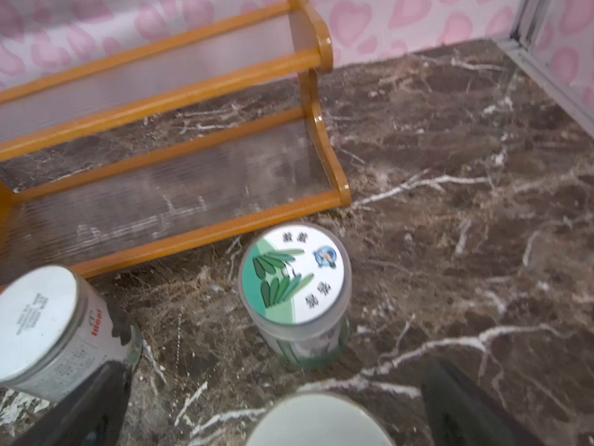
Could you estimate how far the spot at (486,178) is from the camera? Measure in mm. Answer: 369
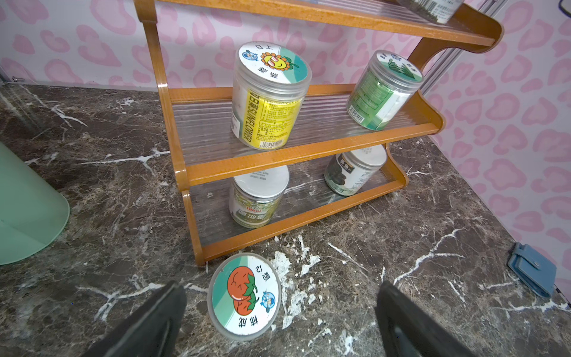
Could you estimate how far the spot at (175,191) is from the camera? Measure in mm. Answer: 361
